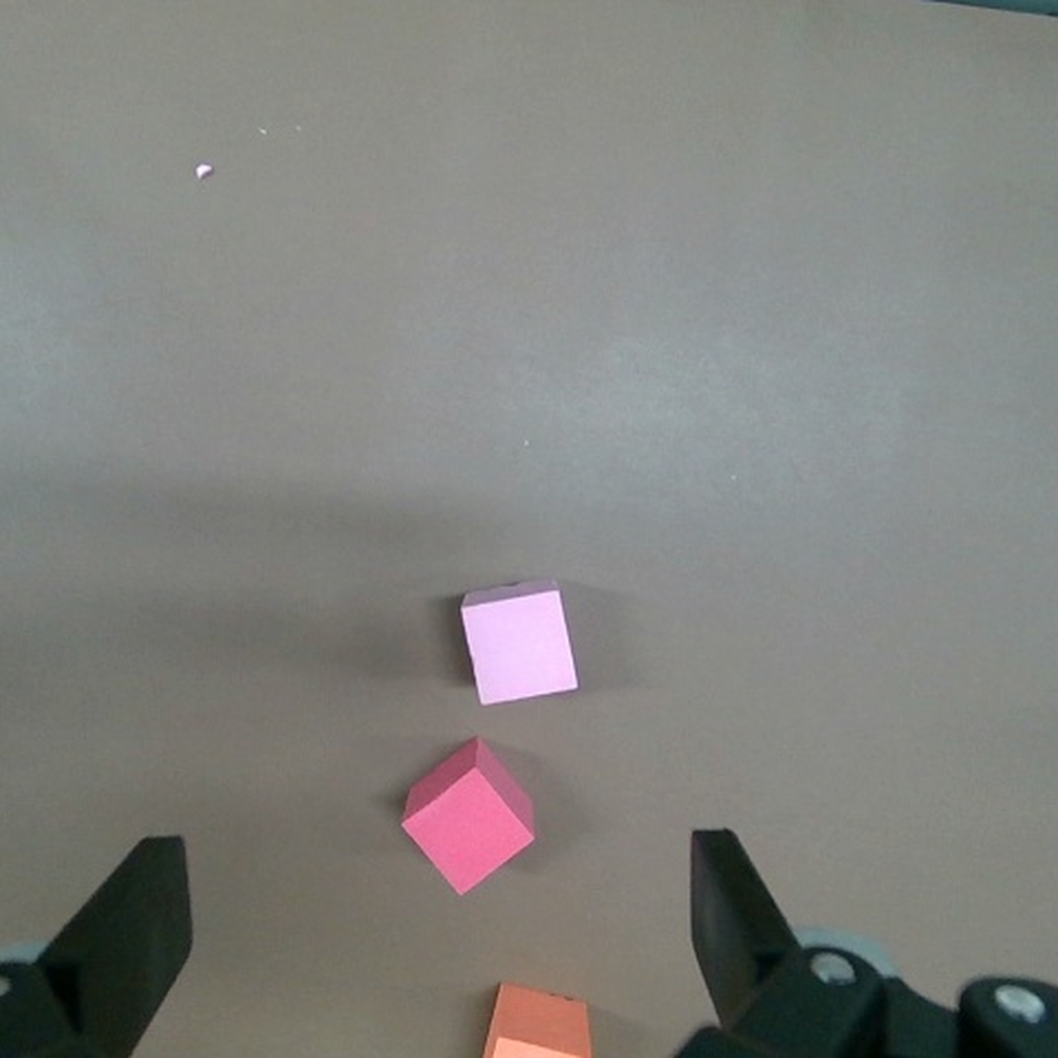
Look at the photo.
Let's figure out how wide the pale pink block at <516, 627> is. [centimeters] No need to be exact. 6cm
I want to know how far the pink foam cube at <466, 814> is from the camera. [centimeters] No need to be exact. 52cm
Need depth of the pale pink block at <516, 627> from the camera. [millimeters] 508mm
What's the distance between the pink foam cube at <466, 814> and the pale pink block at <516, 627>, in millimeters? 119mm
